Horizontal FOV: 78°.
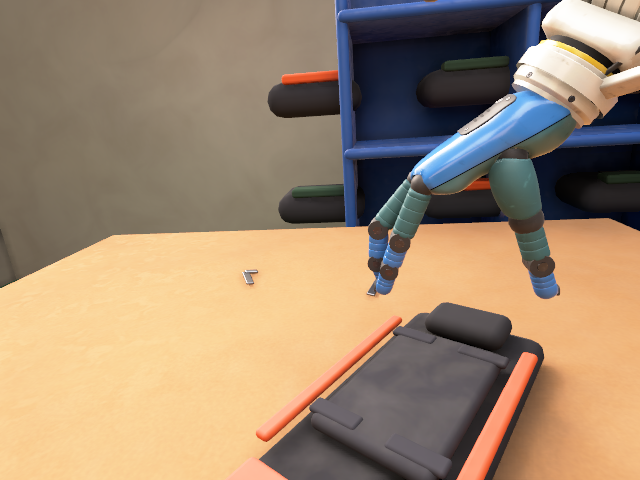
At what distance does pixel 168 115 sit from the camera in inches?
96.84

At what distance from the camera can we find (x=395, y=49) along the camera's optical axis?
1253 millimetres

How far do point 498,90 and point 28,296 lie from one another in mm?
1181

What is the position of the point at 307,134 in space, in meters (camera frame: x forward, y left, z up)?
(2.398, 0.075, 0.637)

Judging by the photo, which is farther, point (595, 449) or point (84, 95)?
point (84, 95)

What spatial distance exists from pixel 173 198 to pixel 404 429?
2.576 m

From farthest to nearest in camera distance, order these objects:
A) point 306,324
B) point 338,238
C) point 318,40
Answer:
point 318,40
point 338,238
point 306,324

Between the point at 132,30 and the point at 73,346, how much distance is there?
2.389 m

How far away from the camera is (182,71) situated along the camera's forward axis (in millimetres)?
2371

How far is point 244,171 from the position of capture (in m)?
2.511

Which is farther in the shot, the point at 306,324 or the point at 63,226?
the point at 63,226

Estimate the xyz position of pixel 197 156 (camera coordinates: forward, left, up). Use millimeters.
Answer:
(2516, 776, 529)

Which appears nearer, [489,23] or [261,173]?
[489,23]

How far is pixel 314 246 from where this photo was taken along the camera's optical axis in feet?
2.913

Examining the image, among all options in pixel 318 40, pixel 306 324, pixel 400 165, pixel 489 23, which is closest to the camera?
pixel 306 324

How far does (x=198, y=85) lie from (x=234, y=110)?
0.842 ft

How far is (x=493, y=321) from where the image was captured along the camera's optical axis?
0.423 metres

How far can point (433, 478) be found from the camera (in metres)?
0.258

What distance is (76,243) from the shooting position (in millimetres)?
2804

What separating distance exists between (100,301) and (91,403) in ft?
0.967

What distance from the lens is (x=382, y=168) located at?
4.486 ft

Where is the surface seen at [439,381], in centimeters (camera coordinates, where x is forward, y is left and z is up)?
(34.5, -10.4, -12.3)

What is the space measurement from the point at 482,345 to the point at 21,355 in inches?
22.66
